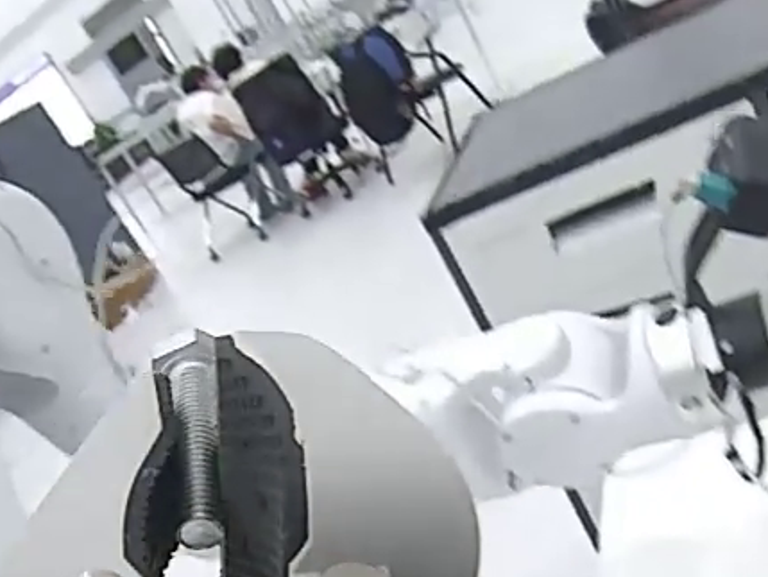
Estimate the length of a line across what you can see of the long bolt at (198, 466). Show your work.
True size ≈ 2.8 cm
Endpoints: (189, 357), (205, 548)
Size in pixels = √((205 - 189)² + (548 - 357)²) = 192 px
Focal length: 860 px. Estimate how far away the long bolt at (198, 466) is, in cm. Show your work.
Distance from the camera = focal length × true size / size in pixels = 860 × 2.8 / 192 = 12.5 cm
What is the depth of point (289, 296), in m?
3.920
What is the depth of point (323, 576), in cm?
8.8
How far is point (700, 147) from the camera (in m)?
0.818
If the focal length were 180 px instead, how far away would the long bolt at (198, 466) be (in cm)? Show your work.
Distance from the camera = focal length × true size / size in pixels = 180 × 2.8 / 192 = 2.6 cm
